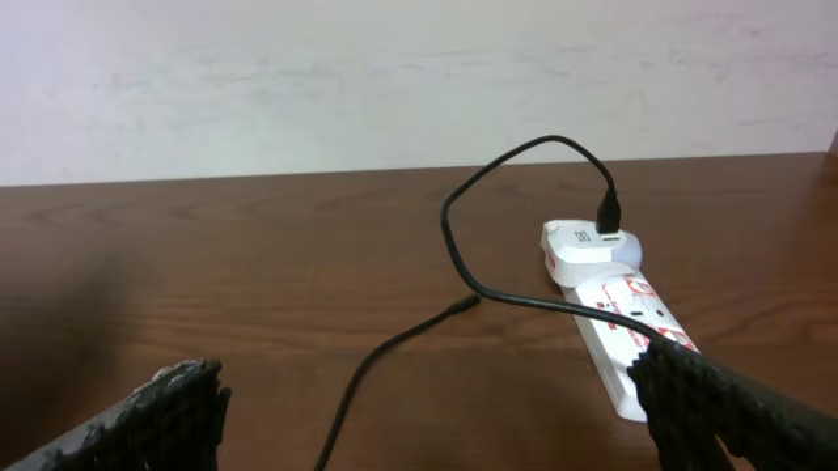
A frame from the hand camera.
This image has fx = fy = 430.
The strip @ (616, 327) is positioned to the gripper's right.
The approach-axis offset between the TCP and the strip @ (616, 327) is 0.17 meters.
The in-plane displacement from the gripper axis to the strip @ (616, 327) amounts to 0.14 meters to the right and 0.11 meters down.
